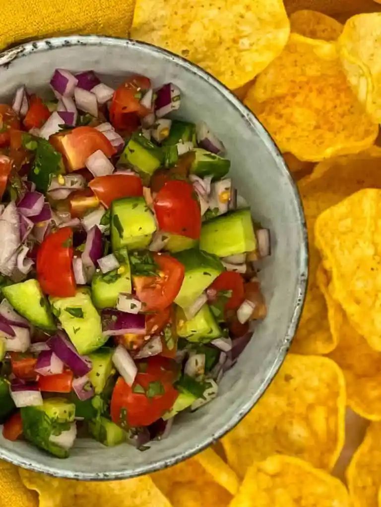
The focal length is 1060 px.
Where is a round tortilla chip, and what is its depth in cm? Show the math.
Location: (294, 417)
Endpoints: (233, 468), (343, 376)
Apparent size = sqrt((343 - 233)**2 + (468 - 376)**2) = 143 px
Physical size ~ 6.6 cm
Distance = focal length * physical size / apparent size = 1060 * 6.6 / 143 = 48.9 cm
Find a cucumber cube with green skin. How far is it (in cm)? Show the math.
Location: (80, 320)
Endpoints: (68, 297), (95, 350)
Apparent size = sqrt((95 - 68)**2 + (350 - 297)**2) = 59 px
Physical size ~ 2.2 cm
Distance = focal length * physical size / apparent size = 1060 * 2.2 / 59 = 39.5 cm
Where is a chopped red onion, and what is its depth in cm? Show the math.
Location: (69, 354)
Endpoints: (52, 336), (86, 373)
Apparent size = sqrt((86 - 52)**2 + (373 - 336)**2) = 50 px
Physical size ~ 2.0 cm
Distance = focal length * physical size / apparent size = 1060 * 2.0 / 50 = 42.4 cm
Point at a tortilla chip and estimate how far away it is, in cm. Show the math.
Location: (310, 102)
Endpoints: (276, 59), (350, 153)
Apparent size = sqrt((350 - 276)**2 + (153 - 59)**2) = 120 px
Physical size ~ 5.5 cm
Distance = focal length * physical size / apparent size = 1060 * 5.5 / 120 = 48.6 cm
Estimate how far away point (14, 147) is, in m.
0.42
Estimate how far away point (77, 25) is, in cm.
45.3
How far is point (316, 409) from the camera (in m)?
0.48
